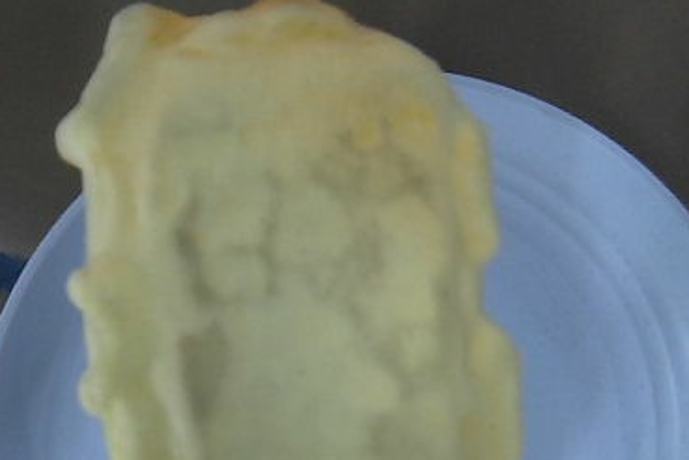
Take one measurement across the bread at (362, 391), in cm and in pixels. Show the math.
Physical size ≈ 6.2 cm
Opposite edges: (102, 423), (518, 372)
Size in the image = √((518 - 102)² + (423 - 372)²) = 419 px
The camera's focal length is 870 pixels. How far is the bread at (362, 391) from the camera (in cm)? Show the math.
Depth = focal length · physical size / size in the image = 870 · 6.2 / 419 = 12.9 cm
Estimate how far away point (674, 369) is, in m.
0.23
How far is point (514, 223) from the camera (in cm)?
22.5
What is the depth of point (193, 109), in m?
0.12
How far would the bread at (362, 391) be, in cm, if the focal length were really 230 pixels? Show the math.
Depth = focal length · physical size / size in the image = 230 · 6.2 / 419 = 3.4 cm
